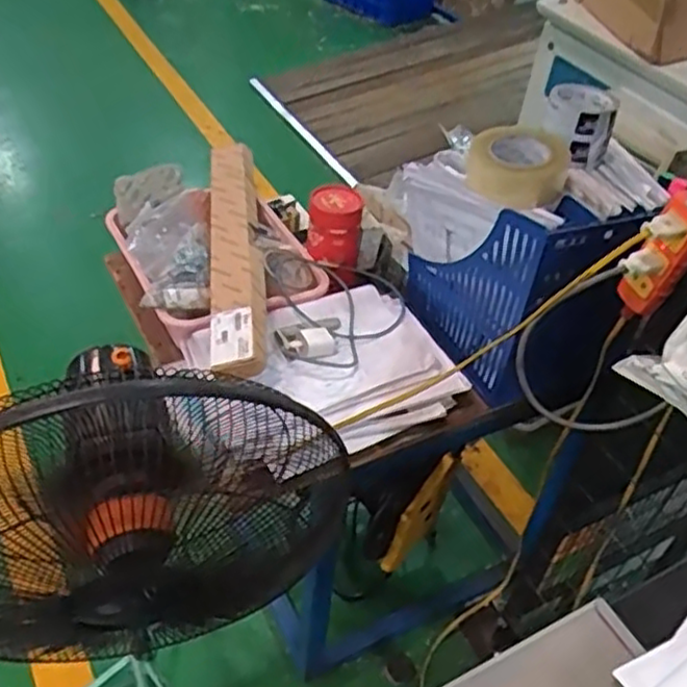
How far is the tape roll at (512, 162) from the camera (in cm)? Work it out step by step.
Edges: (465, 166), (569, 166)
True span: about 13.9 cm
Apparent span = 569 - 465 = 104 px
Focal length: about 730 px
Distance from the camera = focal length * true span / apparent span = 730 * 13.9 / 104 = 97.6 cm
